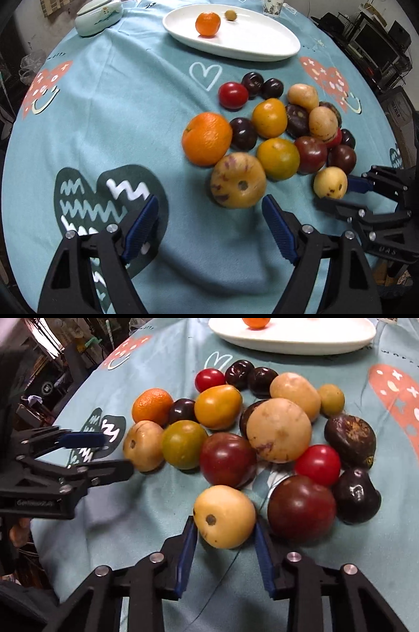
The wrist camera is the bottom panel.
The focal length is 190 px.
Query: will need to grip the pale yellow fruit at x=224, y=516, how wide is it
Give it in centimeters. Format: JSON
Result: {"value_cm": 3.7}
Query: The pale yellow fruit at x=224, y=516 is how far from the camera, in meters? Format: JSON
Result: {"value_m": 0.100}
